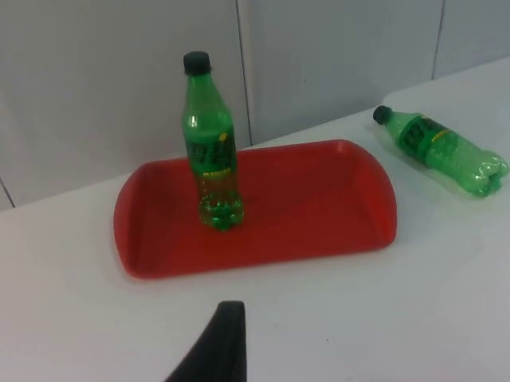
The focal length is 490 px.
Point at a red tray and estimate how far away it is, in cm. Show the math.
Position in the image: (319, 199)
Edges: (114, 225), (392, 189)
Span in pixels = √((392 - 114)² + (225 - 189)²) = 280 px
Actual span ≈ 38.1 cm
Distance = focal length × actual span / span in pixels = 490 × 38.1 / 280 = 66.7 cm
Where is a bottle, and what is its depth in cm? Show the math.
Position in the image: (436, 146)
Edges: (427, 166), (448, 129)
Span in pixels = √((448 - 427)² + (166 - 129)²) = 43 px
Actual span ≈ 6.2 cm
Distance = focal length × actual span / span in pixels = 490 × 6.2 / 43 = 70.7 cm
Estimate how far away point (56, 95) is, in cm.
68.4
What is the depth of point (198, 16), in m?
0.711
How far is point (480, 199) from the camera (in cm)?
69.0
